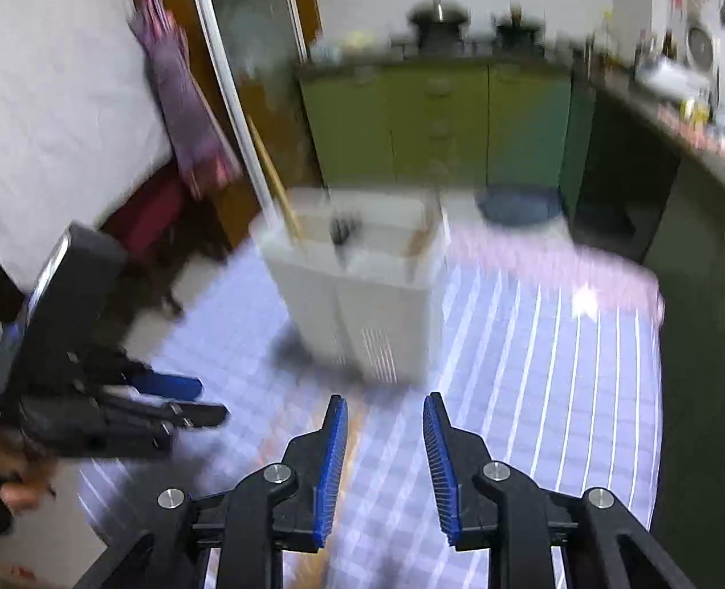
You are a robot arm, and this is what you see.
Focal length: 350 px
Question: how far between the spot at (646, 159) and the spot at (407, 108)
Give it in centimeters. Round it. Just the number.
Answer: 108

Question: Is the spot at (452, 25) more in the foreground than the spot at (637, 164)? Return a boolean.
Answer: false

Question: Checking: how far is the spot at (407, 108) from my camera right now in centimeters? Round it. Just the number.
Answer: 149

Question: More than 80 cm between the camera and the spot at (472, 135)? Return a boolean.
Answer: true

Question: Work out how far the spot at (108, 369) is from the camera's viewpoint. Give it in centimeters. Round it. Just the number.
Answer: 19

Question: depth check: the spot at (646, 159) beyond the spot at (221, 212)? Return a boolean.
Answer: false

